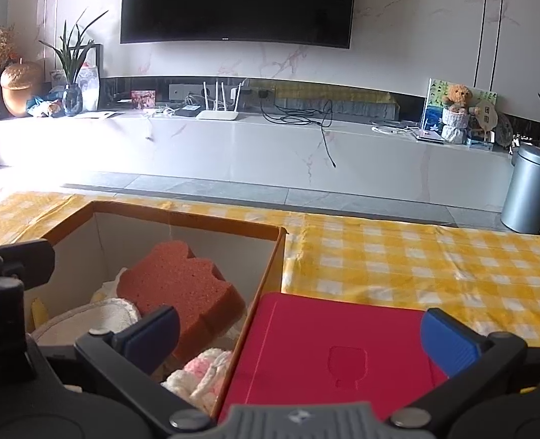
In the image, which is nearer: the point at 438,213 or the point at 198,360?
the point at 198,360

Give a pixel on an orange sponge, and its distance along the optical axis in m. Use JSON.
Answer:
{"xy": [182, 279], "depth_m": 0.282}

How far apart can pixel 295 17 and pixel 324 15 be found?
0.453 ft

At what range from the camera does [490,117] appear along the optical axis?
5.468ft

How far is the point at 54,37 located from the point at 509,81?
2.69 meters

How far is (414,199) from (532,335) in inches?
57.73

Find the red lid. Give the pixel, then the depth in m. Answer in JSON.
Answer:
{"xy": [333, 350], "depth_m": 0.205}

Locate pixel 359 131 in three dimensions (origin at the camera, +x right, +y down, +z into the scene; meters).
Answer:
(0.419, -0.416, 1.711)

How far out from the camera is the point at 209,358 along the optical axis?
21.7 cm

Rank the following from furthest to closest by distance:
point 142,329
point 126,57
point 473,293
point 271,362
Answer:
point 126,57
point 473,293
point 271,362
point 142,329

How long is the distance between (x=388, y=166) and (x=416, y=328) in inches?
62.69

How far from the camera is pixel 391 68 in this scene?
5.700 feet

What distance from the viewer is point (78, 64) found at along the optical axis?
1.81 m

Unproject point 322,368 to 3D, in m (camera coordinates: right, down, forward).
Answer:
(0.027, 0.081, 0.192)

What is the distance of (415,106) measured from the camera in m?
1.83

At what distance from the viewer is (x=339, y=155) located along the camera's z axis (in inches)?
67.72

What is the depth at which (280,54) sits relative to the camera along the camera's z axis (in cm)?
179.8

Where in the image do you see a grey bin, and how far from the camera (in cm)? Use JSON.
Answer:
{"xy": [531, 189], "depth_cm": 142.5}

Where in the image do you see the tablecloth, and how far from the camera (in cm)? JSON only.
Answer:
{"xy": [458, 264], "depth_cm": 50.3}

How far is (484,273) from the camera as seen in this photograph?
0.48 m

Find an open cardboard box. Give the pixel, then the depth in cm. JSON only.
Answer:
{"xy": [267, 274], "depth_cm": 27.7}
